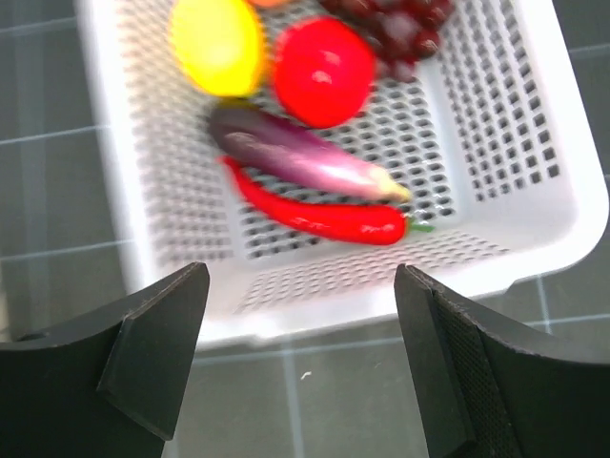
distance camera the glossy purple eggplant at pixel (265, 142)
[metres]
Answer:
0.275 metres.
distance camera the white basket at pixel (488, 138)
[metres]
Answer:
0.265 metres.
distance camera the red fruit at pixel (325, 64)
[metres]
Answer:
0.247 metres.
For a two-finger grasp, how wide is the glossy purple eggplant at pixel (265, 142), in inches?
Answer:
1.5 inches.
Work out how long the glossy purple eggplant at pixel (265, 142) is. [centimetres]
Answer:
14.8 centimetres.
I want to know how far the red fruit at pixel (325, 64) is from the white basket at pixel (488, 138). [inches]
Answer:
5.0 inches.
